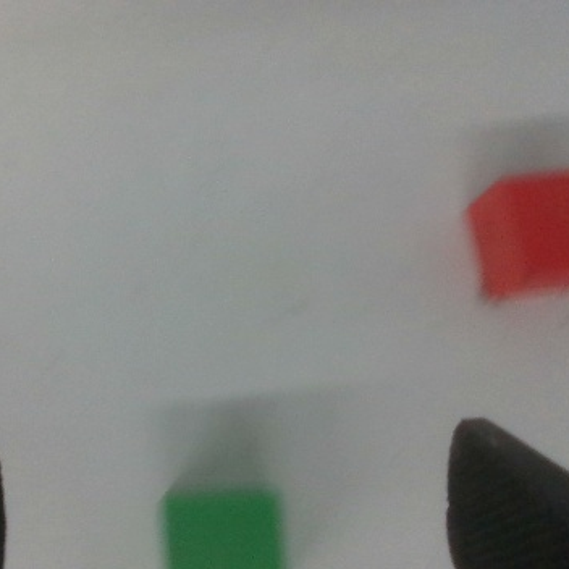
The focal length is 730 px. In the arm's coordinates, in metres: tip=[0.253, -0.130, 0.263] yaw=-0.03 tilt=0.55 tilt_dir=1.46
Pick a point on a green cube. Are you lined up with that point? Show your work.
Green cube: pixel (220, 522)
Spot straight below the gripper: (194, 446)
Gap right in the image ≈ 0.009 m
Gap up in the image ≈ -0.029 m
Image right, in the arm's axes = (cos(yaw), sin(yaw)) = (cos(-0.03), sin(-0.03)) = (1.000, -0.030)
Image up, in the arm's axes = (-sin(yaw), cos(yaw)) = (0.030, 1.000)
Move = gap right * image right + gap up * image up = 0.009 * (1.000, -0.030) + (-0.029) * (0.030, 1.000) = (0.008, -0.029) m
Target = tip + move = (0.253, -0.130) + (0.008, -0.029) = (0.261, -0.159) m
Length of the move = sqrt(0.008^2 + (-0.029)^2) = 0.030 m
Lined up (within 0.02 m)? 0.030 >= 0.02, so no
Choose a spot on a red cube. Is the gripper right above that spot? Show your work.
Red cube: pixel (543, 215)
Spot straight below the gripper: (194, 446)
Gap right in the image ≈ 0.154 m
Gap up in the image ≈ 0.097 m
Image right, in the arm's axes = (cos(yaw), sin(yaw)) = (cos(-0.03), sin(-0.03)) = (1.000, -0.030)
Image up, in the arm's axes = (-sin(yaw), cos(yaw)) = (0.030, 1.000)
Move = gap right * image right + gap up * image up = 0.154 * (1.000, -0.030) + 0.097 * (0.030, 1.000) = (0.157, 0.092) m
Target = tip + move = (0.253, -0.130) + (0.157, 0.092) = (0.410, -0.038) m
Length of the move = sqrt(0.157^2 + 0.092^2) = 0.182 m
Lined up (within 0.02 m)? 0.182 >= 0.02, so no
